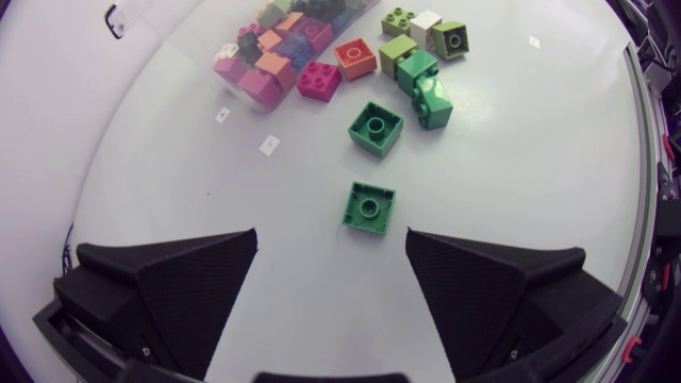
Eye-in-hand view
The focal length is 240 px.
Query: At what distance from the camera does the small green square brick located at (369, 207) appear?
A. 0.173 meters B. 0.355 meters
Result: A.
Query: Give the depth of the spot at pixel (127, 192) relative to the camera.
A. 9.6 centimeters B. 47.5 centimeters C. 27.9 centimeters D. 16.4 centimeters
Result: C.
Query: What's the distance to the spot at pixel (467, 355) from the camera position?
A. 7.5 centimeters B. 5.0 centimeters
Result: B.
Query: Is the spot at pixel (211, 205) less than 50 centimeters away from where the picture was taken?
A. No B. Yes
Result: B.
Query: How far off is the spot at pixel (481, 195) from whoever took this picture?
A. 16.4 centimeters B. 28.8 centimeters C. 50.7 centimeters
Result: A.
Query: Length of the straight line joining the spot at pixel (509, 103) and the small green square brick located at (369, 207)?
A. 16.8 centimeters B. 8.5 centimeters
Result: A.
